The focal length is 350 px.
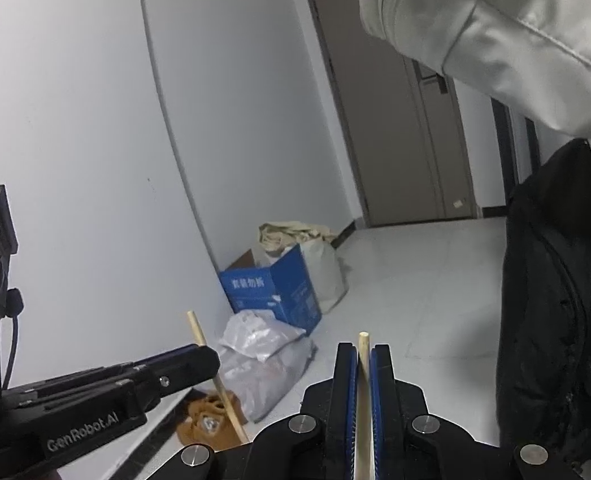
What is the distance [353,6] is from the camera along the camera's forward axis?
2.03 metres

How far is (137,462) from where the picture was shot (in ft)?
3.17

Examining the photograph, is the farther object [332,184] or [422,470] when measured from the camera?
[332,184]

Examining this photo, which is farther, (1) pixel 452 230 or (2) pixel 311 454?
(1) pixel 452 230

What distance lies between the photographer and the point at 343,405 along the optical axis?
0.08 m

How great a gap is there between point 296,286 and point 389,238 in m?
1.09

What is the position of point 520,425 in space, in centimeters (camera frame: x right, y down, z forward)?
(25.7, 22.1, 30.5)

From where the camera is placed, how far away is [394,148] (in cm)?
232.7

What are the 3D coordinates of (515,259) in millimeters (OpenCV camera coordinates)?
(249, 20, 340)

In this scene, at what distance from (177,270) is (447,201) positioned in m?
1.84

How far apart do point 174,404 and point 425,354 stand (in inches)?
37.77

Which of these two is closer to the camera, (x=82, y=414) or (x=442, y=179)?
(x=82, y=414)

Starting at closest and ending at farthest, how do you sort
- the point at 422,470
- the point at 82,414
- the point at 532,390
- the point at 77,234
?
the point at 422,470, the point at 82,414, the point at 532,390, the point at 77,234

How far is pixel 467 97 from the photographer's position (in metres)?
1.91

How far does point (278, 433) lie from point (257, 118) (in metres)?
1.86

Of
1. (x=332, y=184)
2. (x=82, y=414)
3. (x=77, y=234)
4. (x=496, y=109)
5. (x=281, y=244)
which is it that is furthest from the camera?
(x=332, y=184)

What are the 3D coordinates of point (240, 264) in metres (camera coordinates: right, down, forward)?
(-0.250, 0.105, 1.559)

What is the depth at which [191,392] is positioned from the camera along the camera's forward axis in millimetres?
1227

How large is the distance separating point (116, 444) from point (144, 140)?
1086 millimetres

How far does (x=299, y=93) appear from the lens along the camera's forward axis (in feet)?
7.04

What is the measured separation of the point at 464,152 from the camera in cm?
207.1

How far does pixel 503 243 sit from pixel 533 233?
1711mm

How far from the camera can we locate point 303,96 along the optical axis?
2.20m
